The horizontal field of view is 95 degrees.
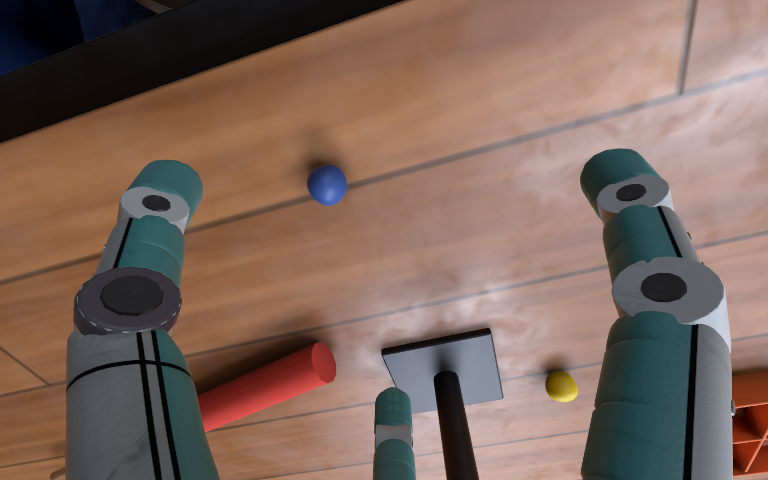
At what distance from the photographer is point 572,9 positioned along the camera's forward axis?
18.3 cm

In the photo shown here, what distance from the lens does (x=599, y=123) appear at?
21.4 cm

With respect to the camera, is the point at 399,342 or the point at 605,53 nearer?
the point at 605,53

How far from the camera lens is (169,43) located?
0.799ft

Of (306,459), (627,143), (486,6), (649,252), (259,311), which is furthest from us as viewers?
(306,459)

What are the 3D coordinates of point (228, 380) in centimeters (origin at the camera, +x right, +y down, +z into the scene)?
(-15.5, 14.0, 35.0)

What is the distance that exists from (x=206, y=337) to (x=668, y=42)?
39.0 cm

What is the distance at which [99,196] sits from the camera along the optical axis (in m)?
0.24

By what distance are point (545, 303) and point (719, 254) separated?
0.425 feet

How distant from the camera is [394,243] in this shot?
0.26m

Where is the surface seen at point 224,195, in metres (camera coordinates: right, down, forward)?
(-0.109, -0.030, 0.240)

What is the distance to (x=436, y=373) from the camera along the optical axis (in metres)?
0.33

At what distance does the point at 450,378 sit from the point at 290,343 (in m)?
0.15

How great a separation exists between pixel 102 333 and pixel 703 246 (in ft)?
1.15

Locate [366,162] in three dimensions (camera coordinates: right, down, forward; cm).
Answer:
(-1.1, -5.0, 22.8)

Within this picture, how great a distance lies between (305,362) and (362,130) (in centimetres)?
19.4

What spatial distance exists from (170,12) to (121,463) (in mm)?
283

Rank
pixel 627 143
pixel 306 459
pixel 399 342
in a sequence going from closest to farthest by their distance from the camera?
pixel 627 143
pixel 399 342
pixel 306 459

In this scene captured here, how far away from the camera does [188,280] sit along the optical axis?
0.28 metres

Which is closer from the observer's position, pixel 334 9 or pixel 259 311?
pixel 334 9

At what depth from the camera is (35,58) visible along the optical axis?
0.91 meters

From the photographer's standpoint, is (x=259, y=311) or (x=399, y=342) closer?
(x=259, y=311)

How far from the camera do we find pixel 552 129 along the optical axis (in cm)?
21.6
